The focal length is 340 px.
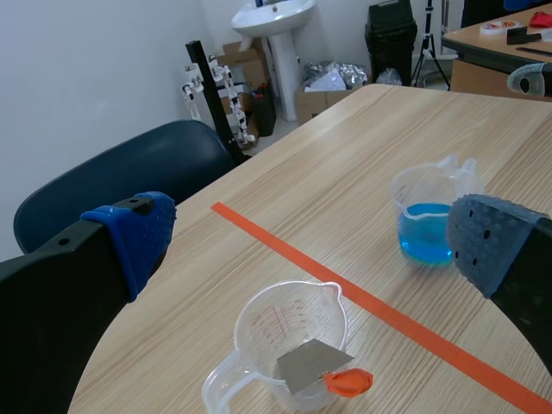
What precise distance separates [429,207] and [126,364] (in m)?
0.403

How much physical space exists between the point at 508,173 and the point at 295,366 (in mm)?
420

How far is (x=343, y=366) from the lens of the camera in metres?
0.209

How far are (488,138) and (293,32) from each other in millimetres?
2183

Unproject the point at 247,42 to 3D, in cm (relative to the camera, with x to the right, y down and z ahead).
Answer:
(-22.8, -123.0, 243.1)

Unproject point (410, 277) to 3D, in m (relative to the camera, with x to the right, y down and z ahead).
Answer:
(0.149, 0.073, 0.383)

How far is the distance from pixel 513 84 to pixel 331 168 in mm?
346

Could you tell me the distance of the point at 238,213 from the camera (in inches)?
21.58

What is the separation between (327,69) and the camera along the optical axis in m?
2.356

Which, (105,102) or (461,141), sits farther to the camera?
(105,102)

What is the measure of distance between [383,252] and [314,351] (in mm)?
183

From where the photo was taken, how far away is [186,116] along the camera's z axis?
77.68 inches

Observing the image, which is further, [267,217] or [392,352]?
[267,217]

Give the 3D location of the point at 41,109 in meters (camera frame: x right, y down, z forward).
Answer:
(-0.821, -0.358, 1.162)

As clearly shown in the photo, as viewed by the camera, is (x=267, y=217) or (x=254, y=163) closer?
(x=267, y=217)

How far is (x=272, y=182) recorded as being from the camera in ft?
1.959

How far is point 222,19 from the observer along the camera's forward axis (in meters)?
2.431

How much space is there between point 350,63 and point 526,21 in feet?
5.085

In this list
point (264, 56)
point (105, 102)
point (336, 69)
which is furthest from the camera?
point (264, 56)

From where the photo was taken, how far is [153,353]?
380mm

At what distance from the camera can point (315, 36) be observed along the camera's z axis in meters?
2.393

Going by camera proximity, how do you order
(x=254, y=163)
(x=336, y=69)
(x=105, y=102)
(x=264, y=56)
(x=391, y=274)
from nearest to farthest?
(x=391, y=274) < (x=254, y=163) < (x=105, y=102) < (x=336, y=69) < (x=264, y=56)

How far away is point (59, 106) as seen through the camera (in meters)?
1.211
